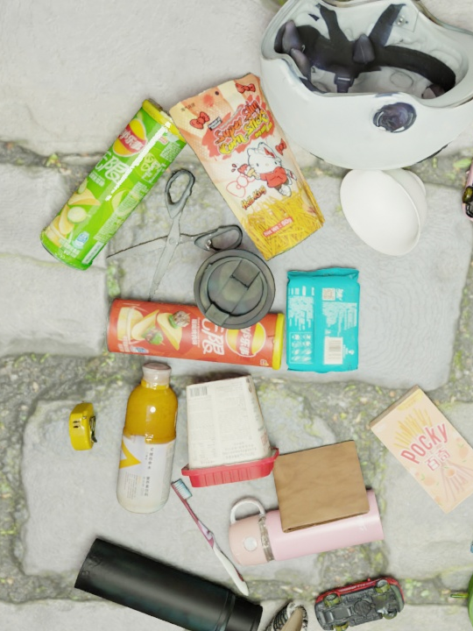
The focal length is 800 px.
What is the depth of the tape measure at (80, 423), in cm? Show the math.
Opposite edges: (81, 402), (83, 450)
Physical size across the line of sight ≈ 6.2 cm
Apparent size = √((83 - 81)² + (450 - 402)²) = 48 px
Distance = focal length · physical size / apparent size = 800 · 6.2 / 48 = 103.3 cm
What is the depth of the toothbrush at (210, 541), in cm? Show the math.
Opposite edges: (175, 479), (247, 595)
Physical size across the line of sight ≈ 18.4 cm
Apparent size = √((247 - 175)² + (595 - 479)²) = 137 px
Distance = focal length · physical size / apparent size = 800 · 18.4 / 137 = 107.4 cm
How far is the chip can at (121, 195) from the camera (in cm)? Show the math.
Opposite edges: (168, 115), (56, 258)
Physical size across the line of sight ≈ 22.0 cm
Apparent size = √((168 - 56)² + (258 - 115)²) = 182 px
Distance = focal length · physical size / apparent size = 800 · 22.0 / 182 = 96.7 cm
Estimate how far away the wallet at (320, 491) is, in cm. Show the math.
Opposite edges: (276, 494), (363, 476)
Physical size across the line of sight ≈ 11.4 cm
Apparent size = √((363 - 276)² + (494 - 476)²) = 89 px
Distance = focal length · physical size / apparent size = 800 · 11.4 / 89 = 102.5 cm
